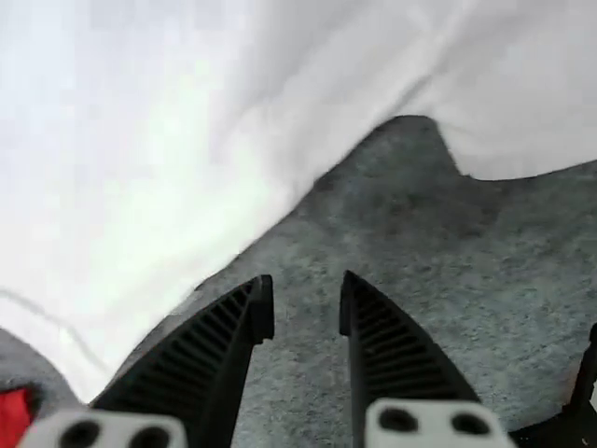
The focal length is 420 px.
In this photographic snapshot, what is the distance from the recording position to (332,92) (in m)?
0.145

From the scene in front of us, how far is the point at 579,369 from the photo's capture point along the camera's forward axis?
0.216 metres

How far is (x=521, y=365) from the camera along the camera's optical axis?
0.703ft

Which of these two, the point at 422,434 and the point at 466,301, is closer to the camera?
the point at 422,434

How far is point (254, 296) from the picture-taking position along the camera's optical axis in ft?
0.395

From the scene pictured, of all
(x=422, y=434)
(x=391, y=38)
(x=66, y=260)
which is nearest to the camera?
(x=422, y=434)

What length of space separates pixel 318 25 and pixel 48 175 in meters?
0.112

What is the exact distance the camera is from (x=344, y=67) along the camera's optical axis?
0.465 feet

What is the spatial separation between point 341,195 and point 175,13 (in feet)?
0.278

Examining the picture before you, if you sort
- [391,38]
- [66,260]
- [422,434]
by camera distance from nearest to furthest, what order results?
[422,434] < [391,38] < [66,260]

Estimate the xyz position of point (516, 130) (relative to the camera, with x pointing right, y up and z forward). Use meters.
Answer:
(0.084, 0.033, 0.156)

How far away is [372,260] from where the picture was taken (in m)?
0.181

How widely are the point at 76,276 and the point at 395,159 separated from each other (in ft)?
0.468

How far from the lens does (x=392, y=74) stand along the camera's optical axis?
144mm

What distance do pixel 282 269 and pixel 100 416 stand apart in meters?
0.113

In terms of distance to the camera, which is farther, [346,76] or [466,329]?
[466,329]

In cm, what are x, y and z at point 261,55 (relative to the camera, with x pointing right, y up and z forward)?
(-0.8, 5.3, 13.8)

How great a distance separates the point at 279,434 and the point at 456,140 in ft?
0.614

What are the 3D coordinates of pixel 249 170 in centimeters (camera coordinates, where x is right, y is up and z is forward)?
(-1.4, 1.8, 15.5)

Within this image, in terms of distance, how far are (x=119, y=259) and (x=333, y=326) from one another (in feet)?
0.328

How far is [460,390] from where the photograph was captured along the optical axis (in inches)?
3.21

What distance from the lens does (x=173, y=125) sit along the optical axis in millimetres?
149

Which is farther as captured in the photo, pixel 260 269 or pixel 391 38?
pixel 260 269
